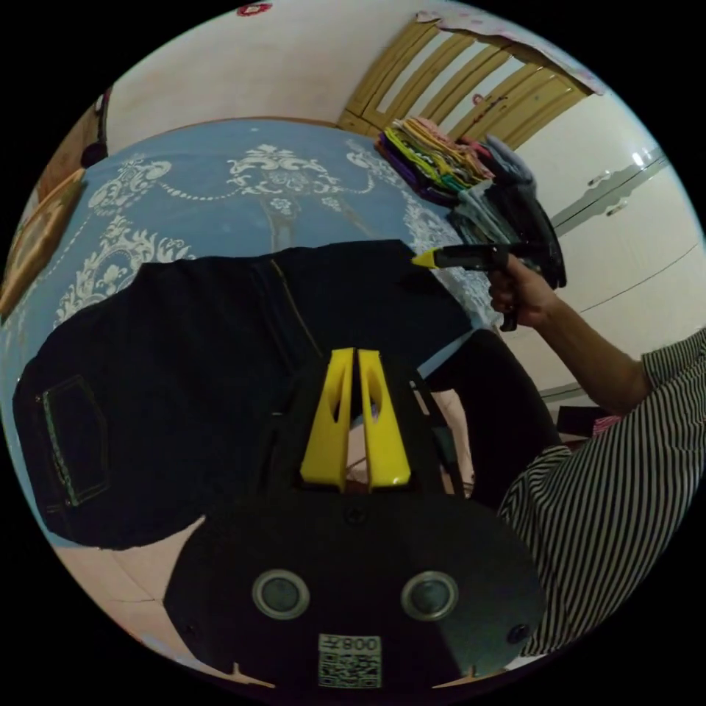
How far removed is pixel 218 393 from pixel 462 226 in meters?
0.711

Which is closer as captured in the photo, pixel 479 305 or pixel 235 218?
pixel 235 218

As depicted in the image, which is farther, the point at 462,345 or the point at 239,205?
the point at 462,345

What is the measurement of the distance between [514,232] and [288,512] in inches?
26.26

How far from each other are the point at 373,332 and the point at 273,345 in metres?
0.122

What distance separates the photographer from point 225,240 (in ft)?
0.741

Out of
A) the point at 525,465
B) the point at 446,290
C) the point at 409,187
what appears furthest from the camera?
the point at 409,187

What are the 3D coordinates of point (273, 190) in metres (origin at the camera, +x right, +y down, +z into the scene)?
(-0.150, -0.307, 0.283)

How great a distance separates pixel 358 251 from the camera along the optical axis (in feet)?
0.934

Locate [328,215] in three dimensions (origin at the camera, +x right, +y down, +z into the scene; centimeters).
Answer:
(-5.0, -25.7, 31.6)

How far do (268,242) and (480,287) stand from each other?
511mm

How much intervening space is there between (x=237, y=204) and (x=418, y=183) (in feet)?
1.730

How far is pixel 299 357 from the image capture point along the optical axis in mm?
209

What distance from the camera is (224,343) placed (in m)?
0.182

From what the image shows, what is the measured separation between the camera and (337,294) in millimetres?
250

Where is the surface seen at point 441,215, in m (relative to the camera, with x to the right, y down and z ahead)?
(0.269, -0.452, 0.524)

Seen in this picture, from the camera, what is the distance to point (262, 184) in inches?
10.87

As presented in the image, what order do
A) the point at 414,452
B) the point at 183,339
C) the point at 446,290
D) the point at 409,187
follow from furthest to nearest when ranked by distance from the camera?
the point at 409,187 > the point at 446,290 > the point at 183,339 > the point at 414,452

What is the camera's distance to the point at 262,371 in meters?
0.193

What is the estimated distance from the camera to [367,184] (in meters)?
0.408

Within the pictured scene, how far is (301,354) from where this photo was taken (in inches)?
8.32

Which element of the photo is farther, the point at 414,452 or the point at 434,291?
the point at 434,291

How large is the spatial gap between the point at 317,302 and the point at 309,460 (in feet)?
0.660
